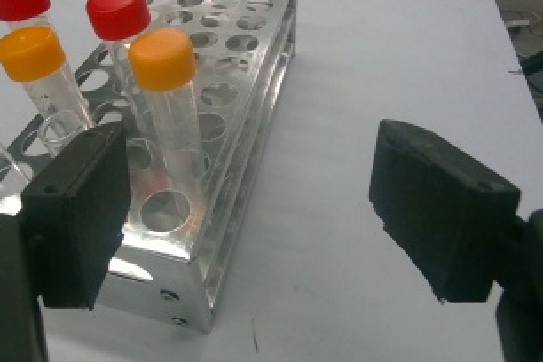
Q1. Tell me the width of the orange cap at pixel 29,50 in the real world. In millimetres, please. Roughly is fine.
A1. 19 mm

Q2. Checking: how far is the red cap at pixel 114,6 from the orange cap at pixel 29,50 (millimetres)? Roughly is fine.
A2. 32 mm

